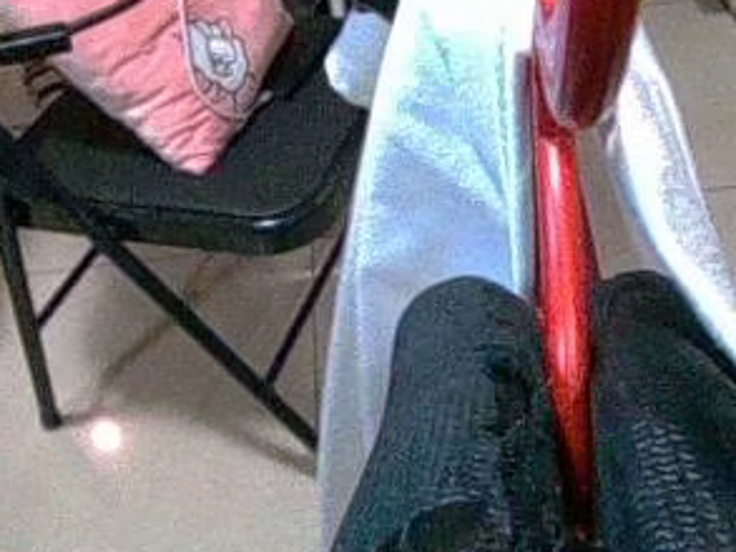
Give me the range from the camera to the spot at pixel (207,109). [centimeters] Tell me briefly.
The camera is 96.0 cm from the spot at pixel (207,109).

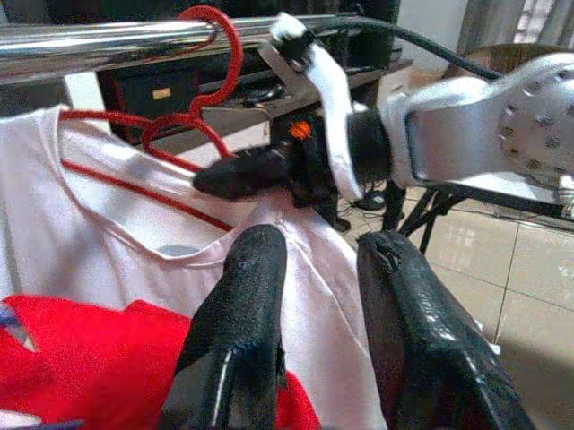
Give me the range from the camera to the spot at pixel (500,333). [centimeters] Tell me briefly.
The camera is 113.5 cm from the spot at pixel (500,333).

